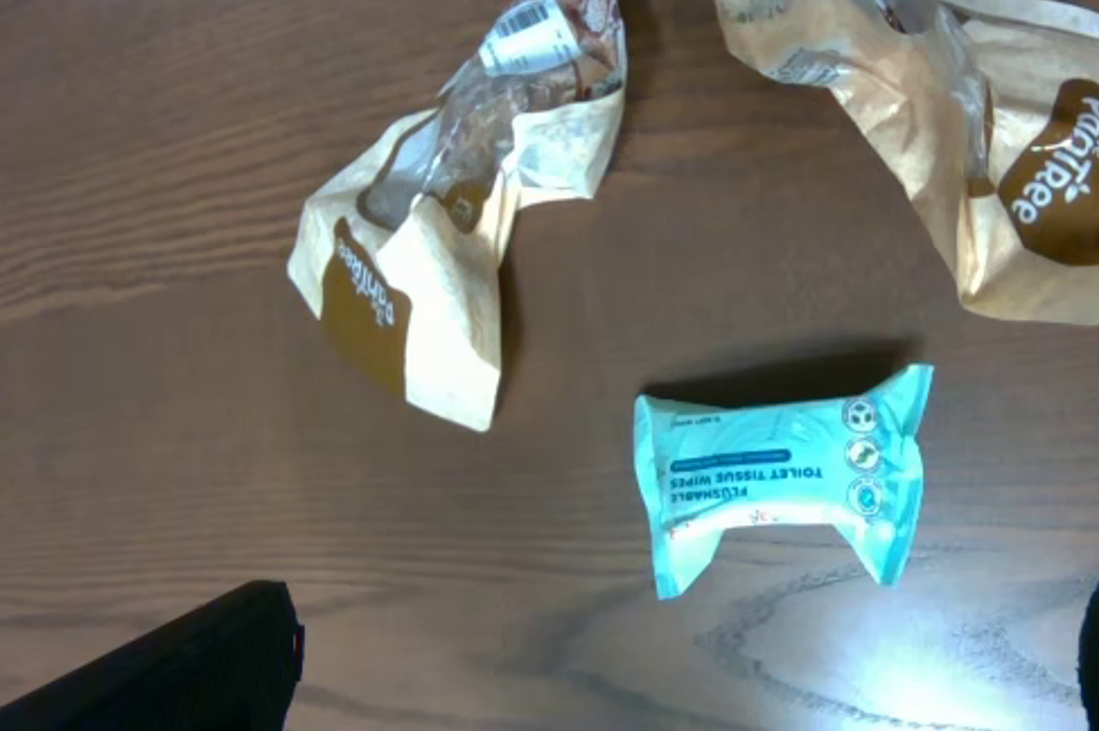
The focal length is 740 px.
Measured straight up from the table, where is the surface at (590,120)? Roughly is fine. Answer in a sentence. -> Relative to the table, the height of the surface at (590,120) is 2 inches.
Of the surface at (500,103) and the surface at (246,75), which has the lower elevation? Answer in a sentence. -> The one that's lower is the surface at (246,75).
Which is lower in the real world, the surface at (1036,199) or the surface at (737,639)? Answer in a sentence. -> The one that's lower is the surface at (737,639).
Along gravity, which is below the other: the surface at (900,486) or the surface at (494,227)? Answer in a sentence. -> The one that's lower is the surface at (494,227).
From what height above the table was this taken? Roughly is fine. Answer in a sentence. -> The camera is 13 inches above the table.
